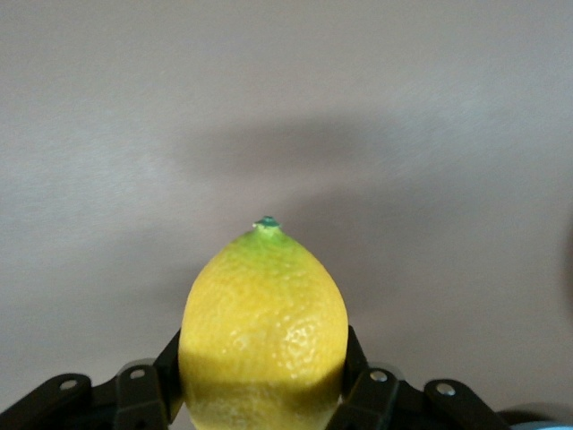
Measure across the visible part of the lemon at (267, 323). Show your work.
Actual size ≈ 5.7 cm
Edge pixels: (182, 323), (347, 323)
Size in pixels = 347 − 182 = 165 px
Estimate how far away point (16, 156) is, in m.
0.20
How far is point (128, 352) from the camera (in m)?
0.23
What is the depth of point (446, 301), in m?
0.26
